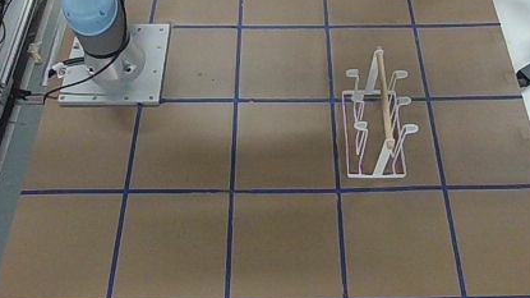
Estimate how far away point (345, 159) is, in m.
1.094
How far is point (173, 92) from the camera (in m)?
1.195
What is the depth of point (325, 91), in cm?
119.3
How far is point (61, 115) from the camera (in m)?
1.158
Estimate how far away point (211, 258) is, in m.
0.990
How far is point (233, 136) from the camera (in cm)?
113.0
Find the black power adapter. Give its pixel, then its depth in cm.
(526, 76), 128.4 cm
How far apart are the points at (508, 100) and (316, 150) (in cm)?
50.5
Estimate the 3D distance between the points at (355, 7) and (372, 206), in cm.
59.0
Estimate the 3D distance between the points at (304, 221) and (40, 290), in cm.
56.0
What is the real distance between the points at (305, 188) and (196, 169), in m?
0.257
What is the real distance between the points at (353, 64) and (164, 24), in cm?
52.6
